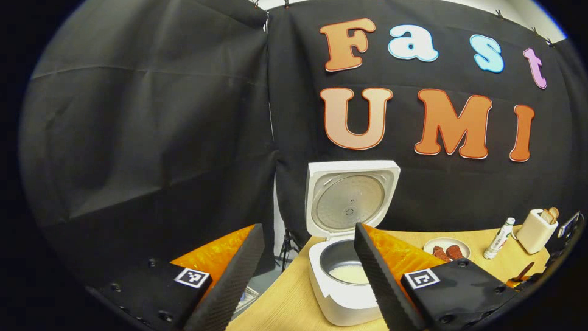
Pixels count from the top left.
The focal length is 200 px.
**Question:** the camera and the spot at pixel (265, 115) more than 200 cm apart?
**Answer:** no

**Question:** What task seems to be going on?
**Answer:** Using or closing the rice cooker

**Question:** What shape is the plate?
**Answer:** The plate is round.

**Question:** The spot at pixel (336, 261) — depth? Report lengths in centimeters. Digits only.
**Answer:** 50.5

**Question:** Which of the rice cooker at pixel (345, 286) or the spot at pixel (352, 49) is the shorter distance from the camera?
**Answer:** rice cooker at pixel (345, 286)

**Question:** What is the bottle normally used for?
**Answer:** It is normally used for holding and pouring out a liquid or similar contents.

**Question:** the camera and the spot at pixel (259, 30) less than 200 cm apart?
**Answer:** yes

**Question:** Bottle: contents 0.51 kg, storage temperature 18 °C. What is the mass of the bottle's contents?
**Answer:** 0.51 kg

